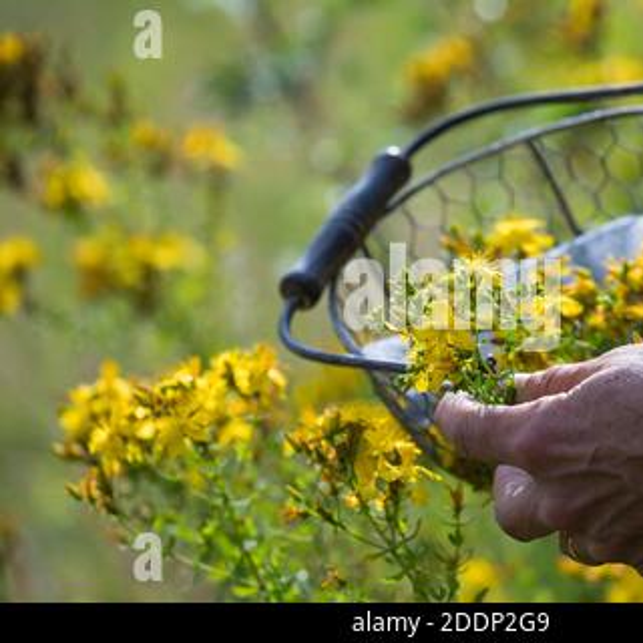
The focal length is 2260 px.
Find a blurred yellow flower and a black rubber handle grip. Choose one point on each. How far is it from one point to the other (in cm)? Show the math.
Blurred yellow flower: pixel (167, 414), depth ≈ 112.2 cm
Black rubber handle grip: pixel (346, 230), depth ≈ 119.7 cm
Difference across the image ≈ 12.8 cm
Depth difference = 119.7 - 112.2 = 7.5 cm
Total distance = √(difference across the image² + depth difference²) = √(12.8² + 7.5²) = 14.8 cm
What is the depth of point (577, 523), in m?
0.962
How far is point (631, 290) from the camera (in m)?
1.114
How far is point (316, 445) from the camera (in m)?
1.055
